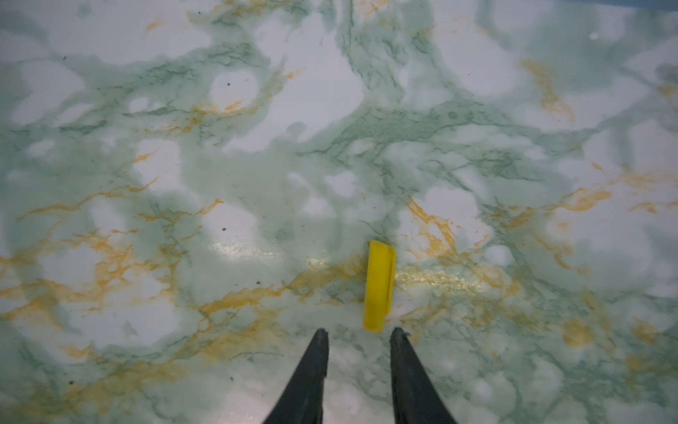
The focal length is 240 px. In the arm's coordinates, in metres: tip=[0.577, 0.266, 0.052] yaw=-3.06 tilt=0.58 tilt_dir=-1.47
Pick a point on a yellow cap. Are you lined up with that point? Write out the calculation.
Yellow cap: at (382, 255)
Where the gripper would land: (356, 314)
Error right in the image ≈ 0.013 m
Error up in the image ≈ 0.030 m
Image right, in the arm's axes = (cos(yaw), sin(yaw)) = (cos(-3.06), sin(-3.06)) = (-0.997, -0.082)
Image up, in the arm's axes = (-sin(yaw), cos(yaw)) = (0.082, -0.997)
Move = error right · image right + error up · image up = 0.013 · (-0.997, -0.082) + 0.030 · (0.082, -0.997) = (-0.011, -0.031) m
New position = tip + move = (0.577, 0.266) + (-0.011, -0.031) = (0.566, 0.235) m
Length of the move = √((-0.011)² + (-0.031)²) = 0.033 m
Lined up (within 0.02 m)? 0.033 ≥ 0.02, so no
